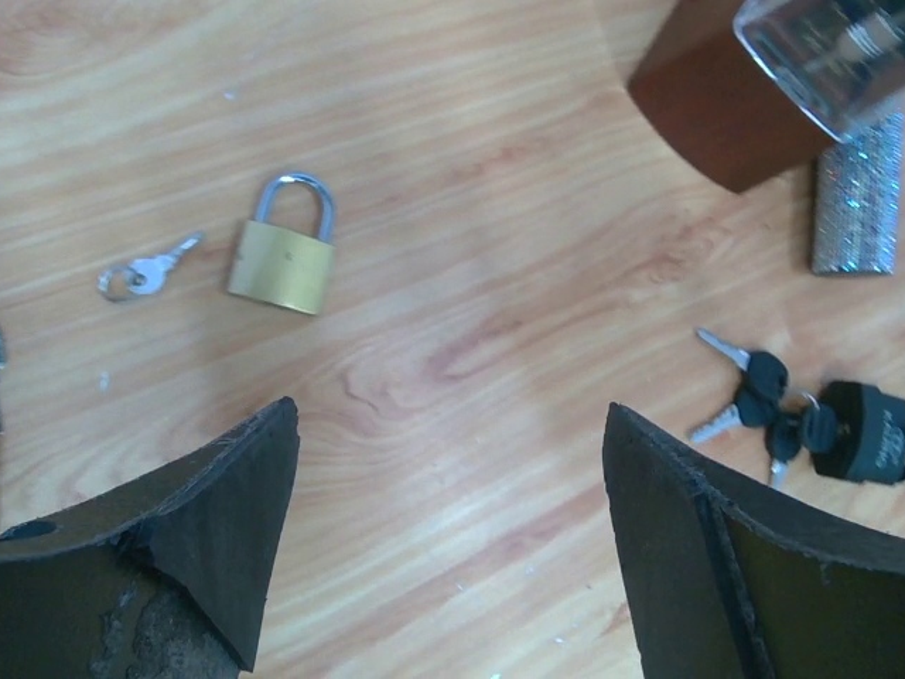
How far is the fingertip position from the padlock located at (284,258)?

about 5.2 in

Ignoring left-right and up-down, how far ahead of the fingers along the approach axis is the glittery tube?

about 6.8 in

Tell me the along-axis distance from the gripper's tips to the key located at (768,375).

about 4.7 in

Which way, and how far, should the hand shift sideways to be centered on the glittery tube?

8.6 in right

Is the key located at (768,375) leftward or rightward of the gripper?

right

